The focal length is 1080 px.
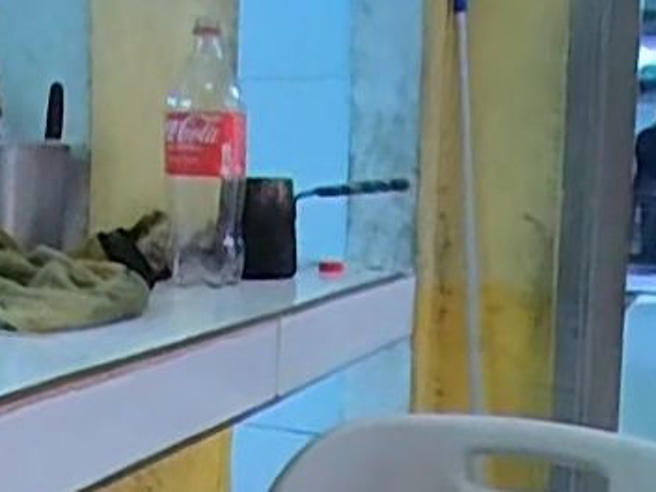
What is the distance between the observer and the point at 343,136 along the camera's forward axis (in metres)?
2.31

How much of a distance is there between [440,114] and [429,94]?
0.272ft

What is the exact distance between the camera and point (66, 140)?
1.05 m

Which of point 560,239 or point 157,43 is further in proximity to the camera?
point 560,239

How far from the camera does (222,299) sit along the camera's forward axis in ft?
3.45

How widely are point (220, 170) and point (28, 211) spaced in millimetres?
190

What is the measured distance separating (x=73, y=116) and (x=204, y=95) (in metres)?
0.13

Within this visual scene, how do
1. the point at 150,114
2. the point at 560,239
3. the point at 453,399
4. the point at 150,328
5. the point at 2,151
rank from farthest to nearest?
the point at 453,399, the point at 560,239, the point at 150,114, the point at 2,151, the point at 150,328

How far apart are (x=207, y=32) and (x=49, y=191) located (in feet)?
0.76

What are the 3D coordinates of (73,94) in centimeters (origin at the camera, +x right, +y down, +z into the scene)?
(-25.2, -15.1, 105.7)

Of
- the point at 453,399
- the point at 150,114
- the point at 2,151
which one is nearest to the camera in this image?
the point at 2,151

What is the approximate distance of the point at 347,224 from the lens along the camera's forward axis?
81.16 inches

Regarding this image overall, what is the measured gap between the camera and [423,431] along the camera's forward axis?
1.01 metres

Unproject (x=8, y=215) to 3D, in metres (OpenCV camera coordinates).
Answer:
(-0.298, -0.029, 0.986)

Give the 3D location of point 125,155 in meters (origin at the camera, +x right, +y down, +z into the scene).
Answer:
(-0.211, -0.094, 1.112)

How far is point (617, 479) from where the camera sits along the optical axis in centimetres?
99.9

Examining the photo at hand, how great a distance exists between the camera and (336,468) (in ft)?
3.22

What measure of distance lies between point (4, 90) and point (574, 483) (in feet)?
2.13

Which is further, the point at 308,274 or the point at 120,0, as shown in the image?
the point at 308,274

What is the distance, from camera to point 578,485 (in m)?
1.03

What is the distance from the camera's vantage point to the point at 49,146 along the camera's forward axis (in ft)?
3.31

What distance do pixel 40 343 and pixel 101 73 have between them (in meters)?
0.38

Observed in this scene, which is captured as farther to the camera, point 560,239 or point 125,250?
point 560,239
